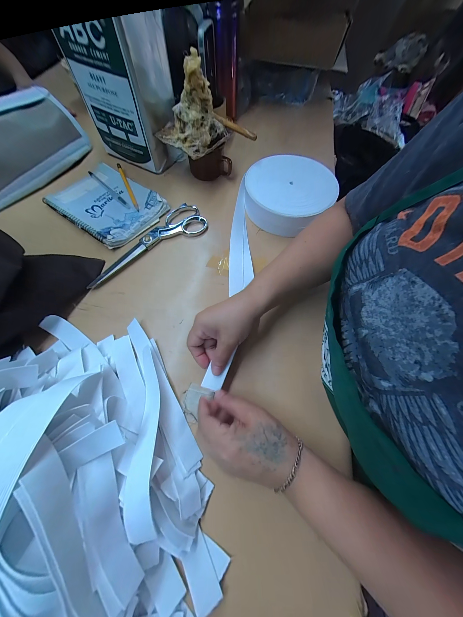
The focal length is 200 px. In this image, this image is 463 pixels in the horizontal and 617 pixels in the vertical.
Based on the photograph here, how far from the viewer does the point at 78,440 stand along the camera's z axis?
17.9 cm

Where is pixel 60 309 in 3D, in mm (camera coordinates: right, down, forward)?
(-252, 1, 290)

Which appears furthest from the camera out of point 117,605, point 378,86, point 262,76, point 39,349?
point 378,86

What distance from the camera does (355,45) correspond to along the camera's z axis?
52.3 centimetres

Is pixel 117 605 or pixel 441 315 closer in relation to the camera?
pixel 441 315

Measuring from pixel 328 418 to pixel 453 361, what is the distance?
172mm

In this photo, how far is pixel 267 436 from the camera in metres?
0.19

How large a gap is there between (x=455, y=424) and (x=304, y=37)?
815 millimetres

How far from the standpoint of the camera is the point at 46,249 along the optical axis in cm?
35.0

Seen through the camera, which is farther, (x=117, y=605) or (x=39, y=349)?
(x=39, y=349)

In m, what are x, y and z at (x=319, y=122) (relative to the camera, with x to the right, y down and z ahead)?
(0.302, -0.640, 0.674)

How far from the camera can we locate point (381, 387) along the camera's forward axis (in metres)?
0.15

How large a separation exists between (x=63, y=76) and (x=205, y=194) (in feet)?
1.52

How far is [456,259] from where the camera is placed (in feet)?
0.43

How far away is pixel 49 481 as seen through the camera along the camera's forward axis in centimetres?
15.5

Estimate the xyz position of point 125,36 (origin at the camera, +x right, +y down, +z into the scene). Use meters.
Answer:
(-0.150, -0.383, 0.276)

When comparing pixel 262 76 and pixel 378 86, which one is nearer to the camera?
pixel 262 76

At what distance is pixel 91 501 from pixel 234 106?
0.93 metres

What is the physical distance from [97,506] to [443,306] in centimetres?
31.7

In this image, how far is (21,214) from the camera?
0.38 metres

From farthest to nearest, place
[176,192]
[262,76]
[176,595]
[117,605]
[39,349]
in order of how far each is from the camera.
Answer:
1. [262,76]
2. [176,192]
3. [39,349]
4. [176,595]
5. [117,605]

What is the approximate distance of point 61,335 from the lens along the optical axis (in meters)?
0.28

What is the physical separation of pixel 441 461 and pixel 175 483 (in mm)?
231
